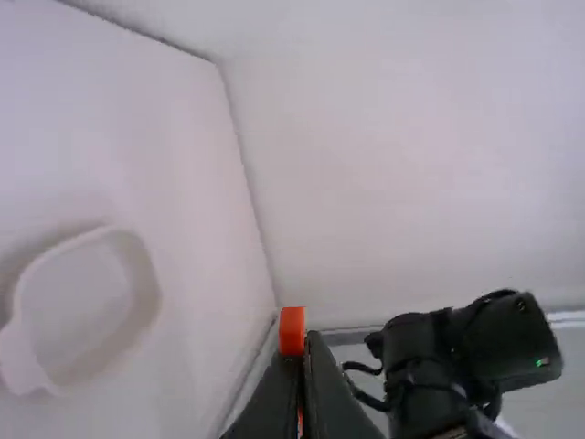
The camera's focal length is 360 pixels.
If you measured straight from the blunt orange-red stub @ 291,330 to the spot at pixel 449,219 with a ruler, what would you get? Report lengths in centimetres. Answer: 88.1 cm
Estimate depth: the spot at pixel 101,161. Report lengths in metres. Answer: 0.461 m
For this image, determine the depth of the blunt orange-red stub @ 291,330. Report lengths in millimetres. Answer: 83 mm
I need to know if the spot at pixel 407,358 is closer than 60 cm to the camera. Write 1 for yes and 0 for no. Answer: 1
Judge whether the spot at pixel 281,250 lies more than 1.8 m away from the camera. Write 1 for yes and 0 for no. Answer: 0
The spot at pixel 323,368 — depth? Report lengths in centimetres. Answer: 7.2 cm
